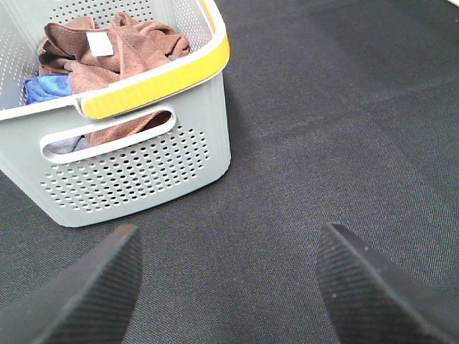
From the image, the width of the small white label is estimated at 2.7 cm.
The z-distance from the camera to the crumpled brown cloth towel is 46.4 cm.
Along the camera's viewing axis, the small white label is 46.8 cm out.
